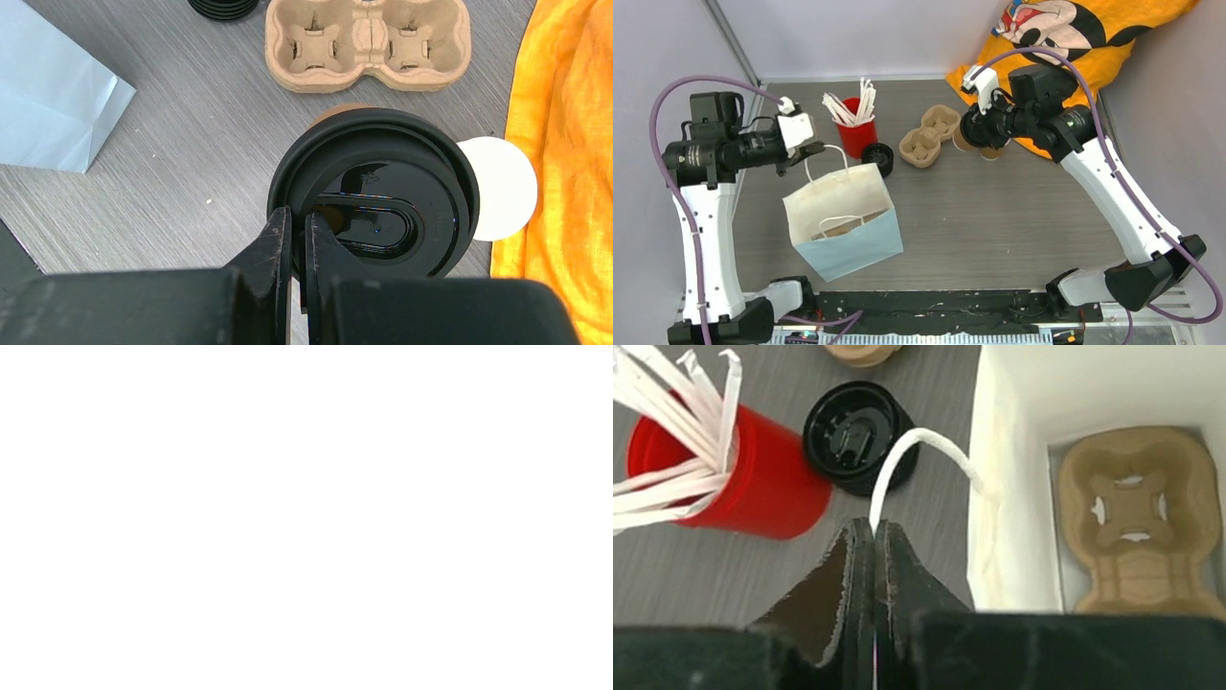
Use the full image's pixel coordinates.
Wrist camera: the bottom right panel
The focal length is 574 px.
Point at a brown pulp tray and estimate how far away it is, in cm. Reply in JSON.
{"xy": [1139, 511], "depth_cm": 43.6}
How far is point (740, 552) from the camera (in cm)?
56.6
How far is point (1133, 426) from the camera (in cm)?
41.1
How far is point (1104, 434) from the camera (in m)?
0.424
